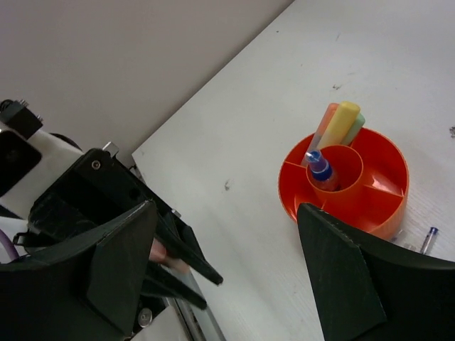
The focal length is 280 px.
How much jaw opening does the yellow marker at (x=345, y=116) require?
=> about 2.3 centimetres
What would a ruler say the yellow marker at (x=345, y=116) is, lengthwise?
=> about 5.6 centimetres
